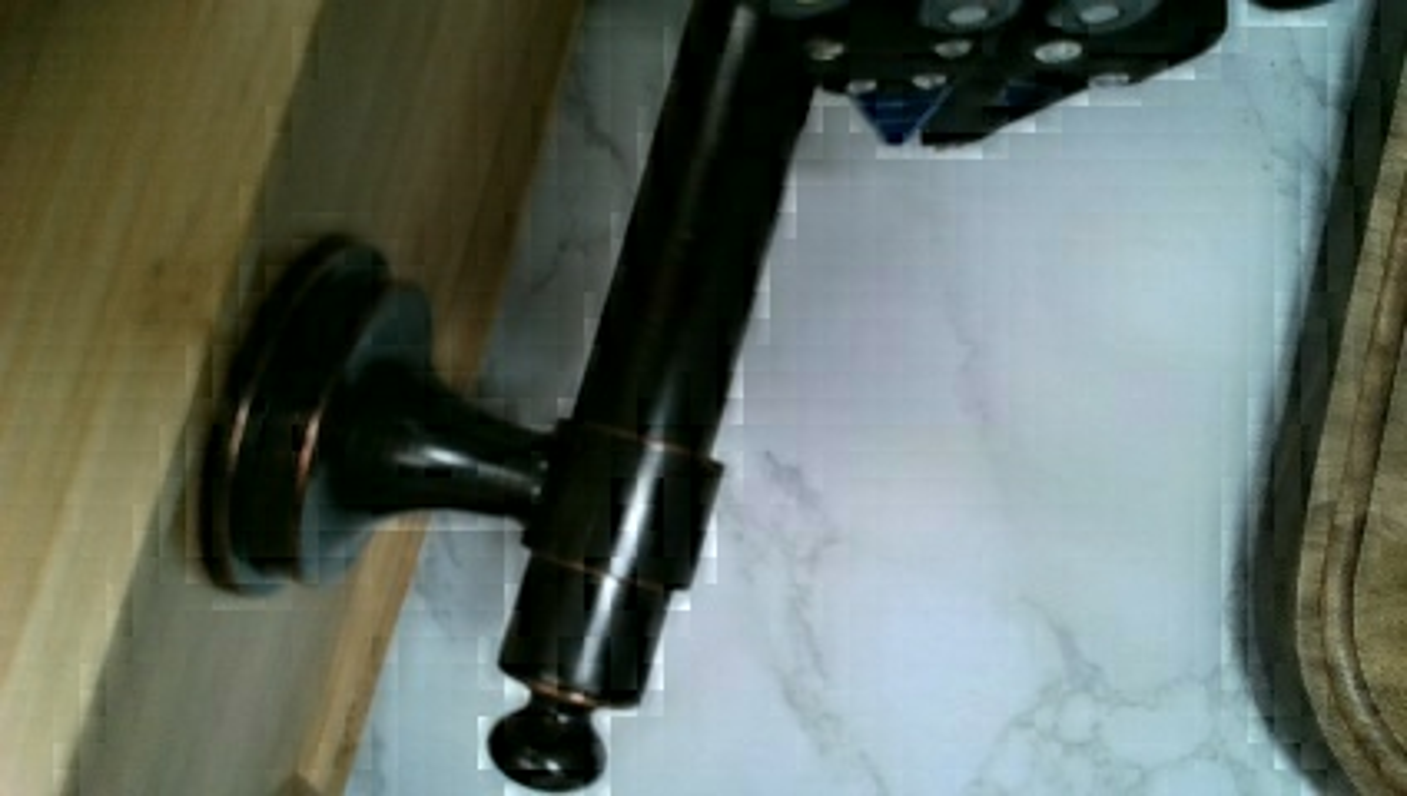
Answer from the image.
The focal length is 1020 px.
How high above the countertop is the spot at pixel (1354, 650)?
1.5 cm

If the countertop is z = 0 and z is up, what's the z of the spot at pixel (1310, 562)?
1.5 cm

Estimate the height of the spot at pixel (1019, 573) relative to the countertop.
0.0 cm

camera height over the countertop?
23.8 cm

